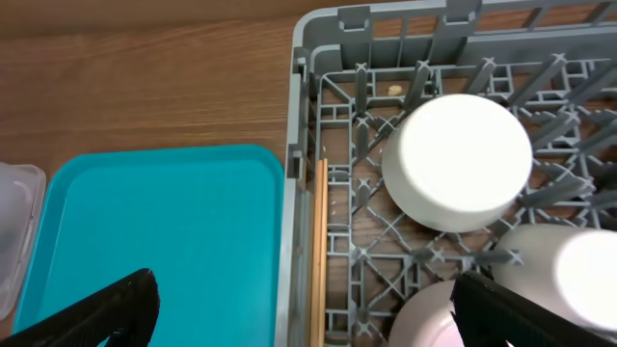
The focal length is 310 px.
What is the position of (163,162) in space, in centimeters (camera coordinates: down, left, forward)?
(-1.2, 17.3, 38.0)

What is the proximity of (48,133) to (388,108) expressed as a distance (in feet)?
1.504

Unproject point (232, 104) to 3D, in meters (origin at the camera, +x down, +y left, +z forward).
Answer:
(-0.086, 0.092, 0.396)

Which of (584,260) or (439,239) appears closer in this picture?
(584,260)

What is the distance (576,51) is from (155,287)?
0.407 metres

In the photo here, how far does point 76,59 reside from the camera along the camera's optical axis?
1.521ft

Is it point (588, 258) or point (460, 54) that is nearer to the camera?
point (588, 258)

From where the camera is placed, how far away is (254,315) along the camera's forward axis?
0.313 meters

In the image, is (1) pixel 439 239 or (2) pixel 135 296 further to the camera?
(1) pixel 439 239

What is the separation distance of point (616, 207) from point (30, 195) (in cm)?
64.2

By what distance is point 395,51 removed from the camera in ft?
1.073

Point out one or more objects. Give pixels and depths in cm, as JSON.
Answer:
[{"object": "wooden stick", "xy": [318, 252], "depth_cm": 29.2}, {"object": "upturned white bowl", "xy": [458, 159], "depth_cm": 23.5}, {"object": "rack wall", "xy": [304, 96], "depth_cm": 27.8}]

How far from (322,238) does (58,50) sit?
501 mm

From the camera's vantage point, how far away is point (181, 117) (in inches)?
15.87

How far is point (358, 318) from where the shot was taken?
11.17 inches

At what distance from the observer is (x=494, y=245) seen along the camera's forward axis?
28.2 cm

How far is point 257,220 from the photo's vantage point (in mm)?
342

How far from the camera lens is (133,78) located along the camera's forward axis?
1.428 ft
